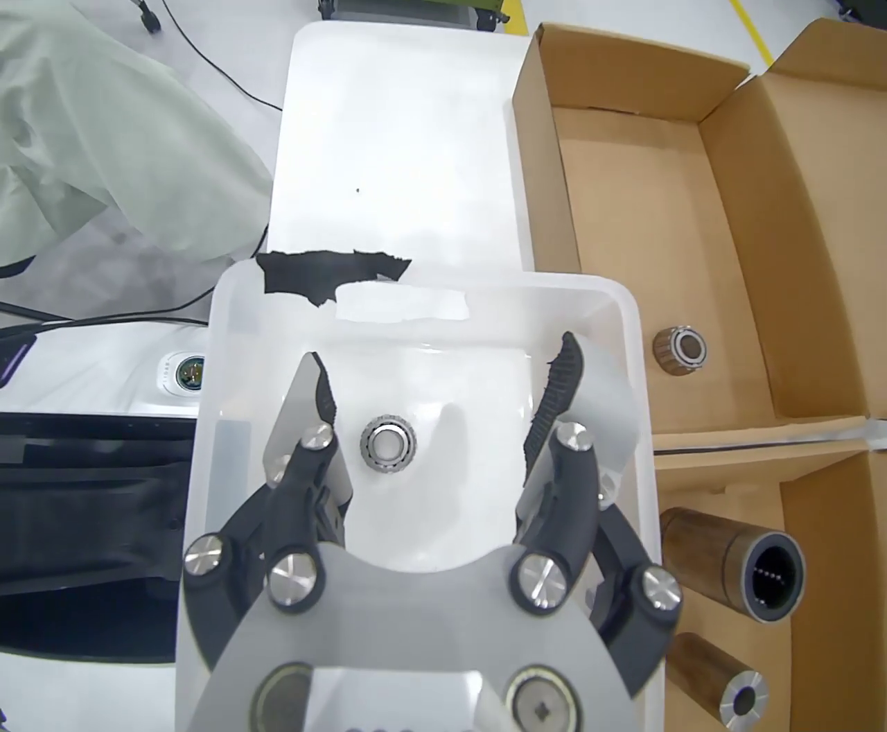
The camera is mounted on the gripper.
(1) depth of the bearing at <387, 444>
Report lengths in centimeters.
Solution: Roughly 21.8 centimeters from the viewpoint.
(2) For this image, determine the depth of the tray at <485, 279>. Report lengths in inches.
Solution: 6.2 inches from the camera.
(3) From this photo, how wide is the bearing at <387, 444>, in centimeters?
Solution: It measures about 3.6 centimeters.
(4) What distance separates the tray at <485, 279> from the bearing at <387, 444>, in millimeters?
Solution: They're about 125 millimeters apart.
